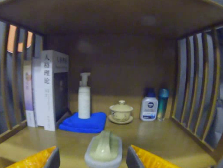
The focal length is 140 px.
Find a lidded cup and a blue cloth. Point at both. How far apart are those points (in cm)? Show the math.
Lidded cup: at (121, 111), depth ≈ 44.7 cm
Blue cloth: at (83, 122), depth ≈ 42.8 cm
Gap across the image ≈ 12.5 cm
Depth gap = 44.7 - 42.8 = 1.9 cm
Distance = √(gap across the image² + depth gap²) = √(12.5² + 1.9²) = 12.6 cm
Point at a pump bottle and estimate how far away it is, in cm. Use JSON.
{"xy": [84, 97], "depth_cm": 48.7}
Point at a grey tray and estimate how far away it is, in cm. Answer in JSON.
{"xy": [103, 150], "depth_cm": 24.0}
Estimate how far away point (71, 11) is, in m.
0.287
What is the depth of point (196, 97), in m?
0.337
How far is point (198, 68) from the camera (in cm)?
32.0
